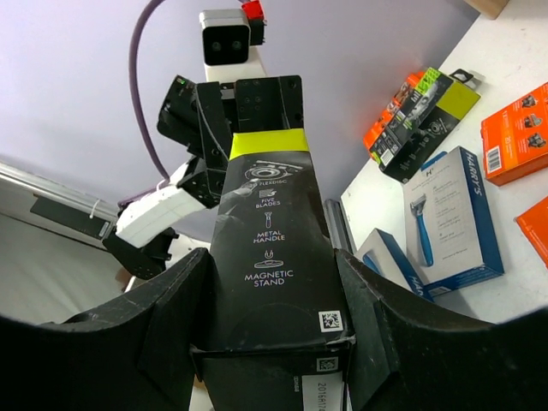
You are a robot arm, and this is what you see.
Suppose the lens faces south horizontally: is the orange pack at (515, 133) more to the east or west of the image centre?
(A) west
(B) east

(A)

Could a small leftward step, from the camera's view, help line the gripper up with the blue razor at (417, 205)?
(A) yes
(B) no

(B)

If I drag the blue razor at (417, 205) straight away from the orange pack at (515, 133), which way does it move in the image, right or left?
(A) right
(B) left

(B)

